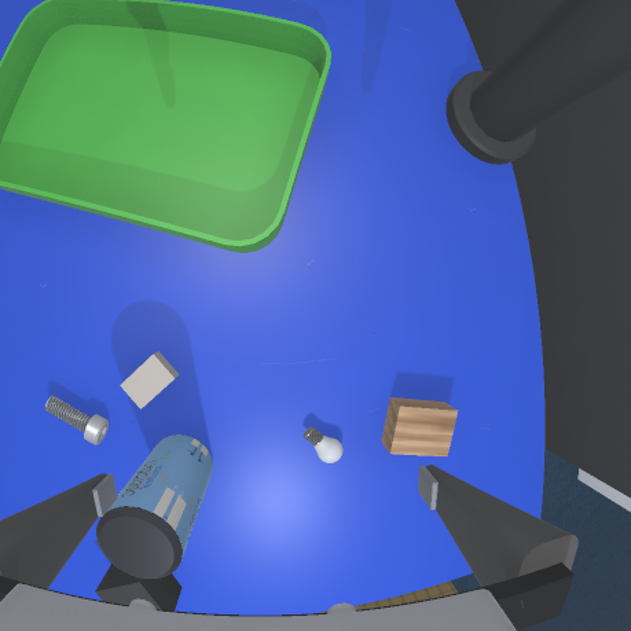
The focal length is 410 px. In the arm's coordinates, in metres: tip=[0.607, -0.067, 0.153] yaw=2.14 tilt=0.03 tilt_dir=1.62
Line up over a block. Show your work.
Block: pixel (149, 380)
Going straight down, the gripper lands at: (270, 372)
Error right in the image ≈ -0.096 m
Error up in the image ≈ 0.000 m
Image right, in the arm's axes = (cos(yaw), sin(yaw)) = (cos(2.14), sin(2.14)) = (-0.539, 0.842)
Image up, in the arm's axes = (-sin(yaw), cos(yaw)) = (-0.842, -0.539)
Move = error right × image right + error up × image up = -0.096 × (-0.539, 0.842) + 0.000 × (-0.842, -0.539) = (0.052, -0.081) m
New position = tip + move = (0.607, -0.067) + (0.052, -0.081) = (0.659, -0.148) m
Distance to move = √(0.052² + (-0.081)²) = 0.096 m
Already lined up (within 0.02 m)? 0.096 ≥ 0.02, so no
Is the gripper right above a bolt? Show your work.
Bolt: pixel (79, 419)
Going straight down, the gripper lands at: (270, 372)
Error right in the image ≈ -0.165 m
Error up in the image ≈ -0.035 m
Image right, in the arm's axes = (cos(yaw), sin(yaw)) = (cos(2.14), sin(2.14)) = (-0.539, 0.842)
Image up, in the arm's axes = (-sin(yaw), cos(yaw)) = (-0.842, -0.539)
Move = error right × image right + error up × image up = -0.165 × (-0.539, 0.842) + (-0.035) × (-0.842, -0.539) = (0.118, -0.120) m
New position = tip + move = (0.607, -0.067) + (0.118, -0.120) = (0.725, -0.187) m
Distance to move = √(0.118² + (-0.120)²) = 0.168 m
Lined up (within 0.02 m)? 0.168 ≥ 0.02, so no
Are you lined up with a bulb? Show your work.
Bulb: pixel (323, 446)
Going straight down, the gripper lands at: (270, 372)
Error right in the image ≈ 0.039 m
Error up in the image ≈ -0.059 m
Image right, in the arm's axes = (cos(yaw), sin(yaw)) = (cos(2.14), sin(2.14)) = (-0.539, 0.842)
Image up, in the arm's axes = (-sin(yaw), cos(yaw)) = (-0.842, -0.539)
Move = error right × image right + error up × image up = 0.039 × (-0.539, 0.842) + (-0.059) × (-0.842, -0.539) = (0.029, 0.065) m
New position = tip + move = (0.607, -0.067) + (0.029, 0.065) = (0.636, -0.002) m
Distance to move = √(0.029² + 0.065²) = 0.071 m
Lined up (within 0.02 m)? 0.071 ≥ 0.02, so no
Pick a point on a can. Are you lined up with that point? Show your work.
Can: pixel (157, 509)
Going straight down, the gripper lands at: (270, 372)
Error right in the image ≈ -0.065 m
Error up in the image ≈ -0.053 m
Image right, in the arm's axes = (cos(yaw), sin(yaw)) = (cos(2.14), sin(2.14)) = (-0.539, 0.842)
Image up, in the arm's axes = (-sin(yaw), cos(yaw)) = (-0.842, -0.539)
Move = error right × image right + error up × image up = -0.065 × (-0.539, 0.842) + (-0.053) × (-0.842, -0.539) = (0.080, -0.026) m
New position = tip + move = (0.607, -0.067) + (0.080, -0.026) = (0.687, -0.093) m
Distance to move = √(0.080² + (-0.026)²) = 0.084 m
Lined up (within 0.02 m)? 0.084 ≥ 0.02, so no
